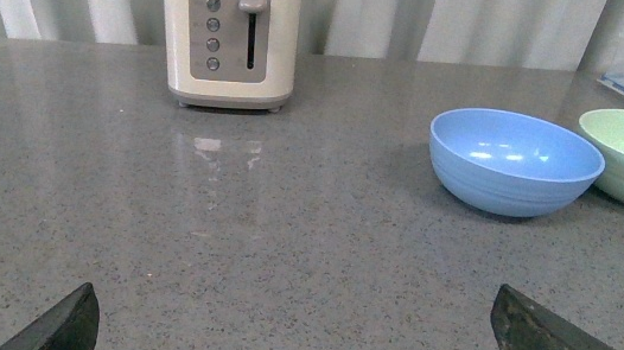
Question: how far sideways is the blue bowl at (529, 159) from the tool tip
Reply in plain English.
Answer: Close to 0.25 m to the right.

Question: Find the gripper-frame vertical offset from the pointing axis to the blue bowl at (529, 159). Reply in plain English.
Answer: Shift 0.11 m down.

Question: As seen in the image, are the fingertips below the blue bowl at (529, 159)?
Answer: Yes.

